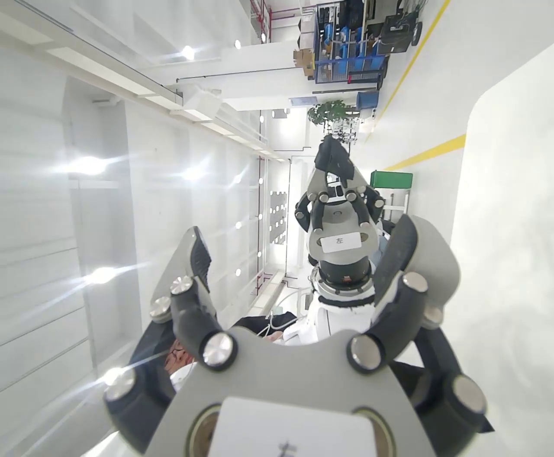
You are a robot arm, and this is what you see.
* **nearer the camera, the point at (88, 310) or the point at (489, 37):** point at (489, 37)
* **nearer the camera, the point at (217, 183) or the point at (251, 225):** point at (217, 183)
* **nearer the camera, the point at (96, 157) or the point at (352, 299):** point at (352, 299)
